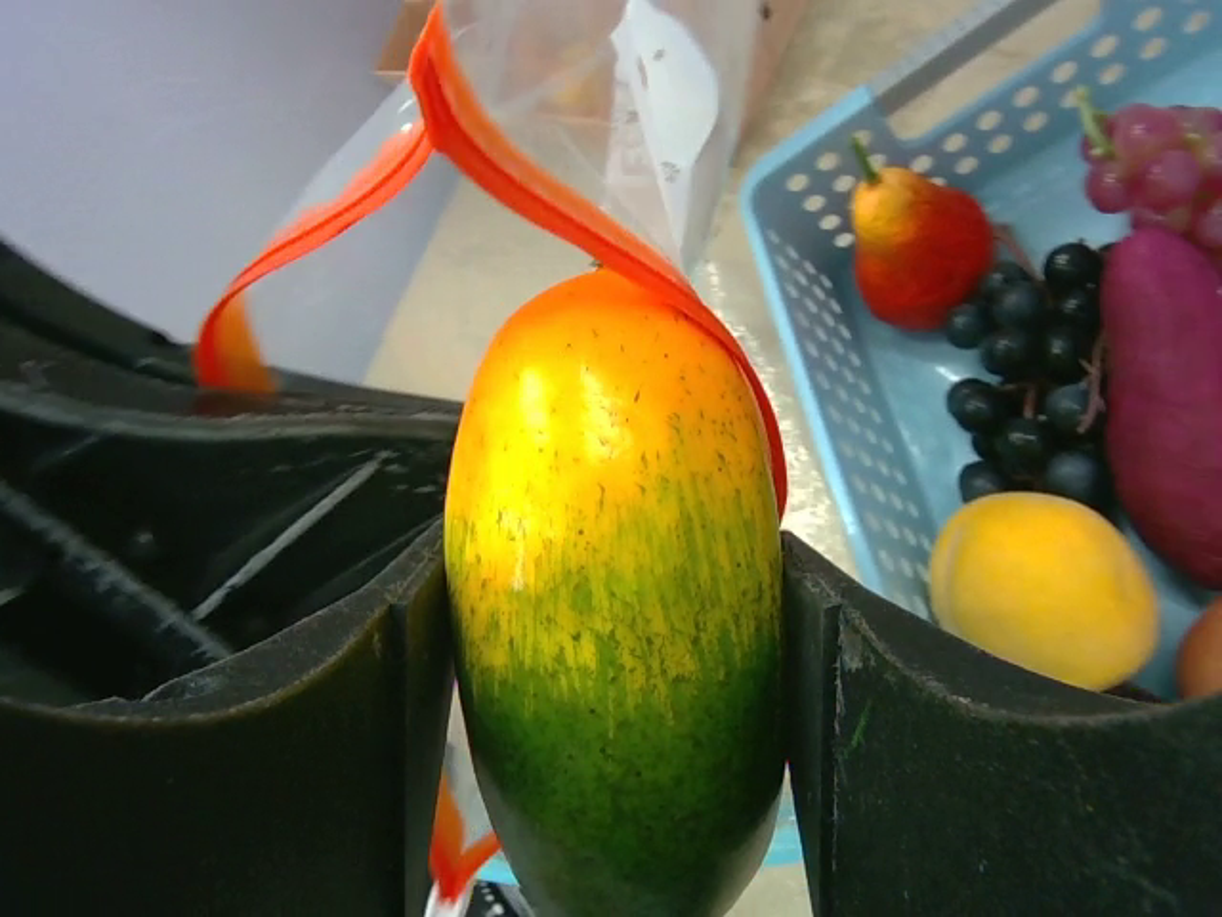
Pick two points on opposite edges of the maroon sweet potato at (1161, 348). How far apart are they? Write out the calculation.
Physical span ≈ 10.4 cm
Opposite edges: (1161, 230), (1161, 556)
Apparent span = 556 - 230 = 326 px
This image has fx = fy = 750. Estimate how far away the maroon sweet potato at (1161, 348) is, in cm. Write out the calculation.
Depth = focal length · physical span / apparent span = 750 · 10.4 / 326 = 23.9 cm
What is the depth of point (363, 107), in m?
0.613
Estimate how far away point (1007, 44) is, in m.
0.350
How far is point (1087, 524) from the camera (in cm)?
22.1
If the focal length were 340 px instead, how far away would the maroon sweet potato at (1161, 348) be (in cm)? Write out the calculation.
Depth = focal length · physical span / apparent span = 340 · 10.4 / 326 = 10.8 cm
